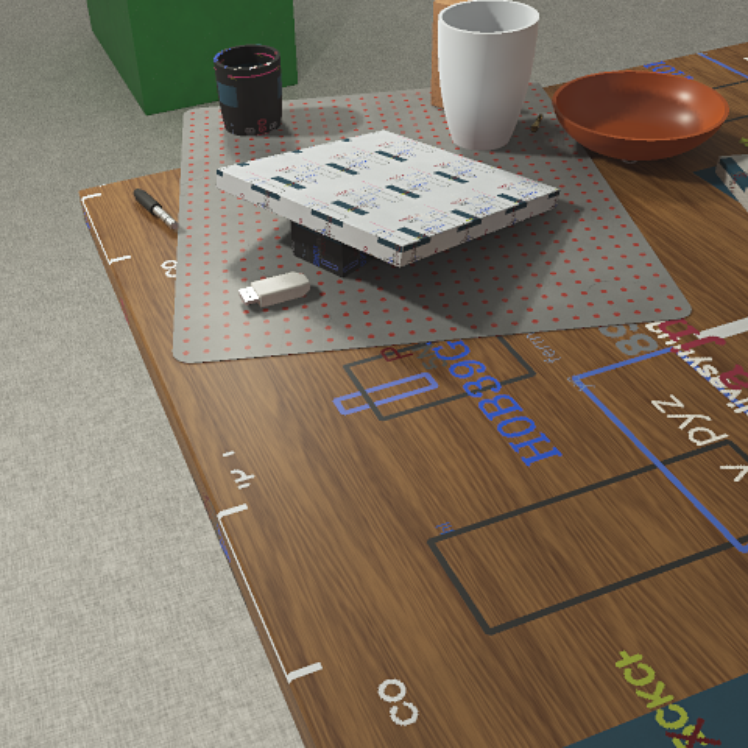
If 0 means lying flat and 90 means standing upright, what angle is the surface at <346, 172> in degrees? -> approx. 12 degrees
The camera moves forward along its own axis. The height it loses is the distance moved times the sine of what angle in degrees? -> approx. 39 degrees
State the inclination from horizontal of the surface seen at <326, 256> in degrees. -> approx. 90 degrees
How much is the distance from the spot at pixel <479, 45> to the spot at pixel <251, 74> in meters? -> approx. 0.180 m
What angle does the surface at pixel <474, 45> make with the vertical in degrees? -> approx. 1 degree
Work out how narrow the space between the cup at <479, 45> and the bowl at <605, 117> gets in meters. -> approx. 0.020 m
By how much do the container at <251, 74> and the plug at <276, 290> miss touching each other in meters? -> approx. 0.221 m
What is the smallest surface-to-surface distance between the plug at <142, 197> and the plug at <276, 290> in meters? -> approx. 0.100 m
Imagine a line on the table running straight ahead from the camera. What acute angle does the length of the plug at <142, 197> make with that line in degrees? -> approx. 36 degrees
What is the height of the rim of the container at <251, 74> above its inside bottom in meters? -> approx. 0.055 m
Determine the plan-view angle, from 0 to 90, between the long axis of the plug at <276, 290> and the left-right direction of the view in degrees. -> approx. 24 degrees
